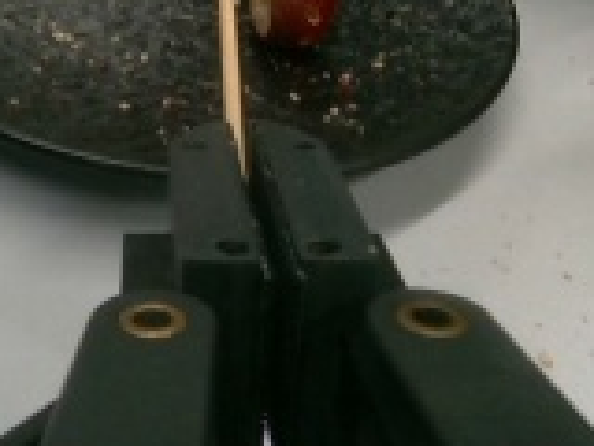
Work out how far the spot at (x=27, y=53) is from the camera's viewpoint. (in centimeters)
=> It's 21.4 centimeters away.
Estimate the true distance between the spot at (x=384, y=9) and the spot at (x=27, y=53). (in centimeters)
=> I get 11.8 centimeters.
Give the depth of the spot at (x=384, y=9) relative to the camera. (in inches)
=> 10.5 inches, roughly.
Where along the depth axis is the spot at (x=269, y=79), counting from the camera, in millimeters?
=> The camera is 231 millimeters from the spot at (x=269, y=79).
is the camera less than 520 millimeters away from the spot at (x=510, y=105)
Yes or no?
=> Yes
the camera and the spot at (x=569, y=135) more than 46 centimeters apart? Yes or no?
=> No
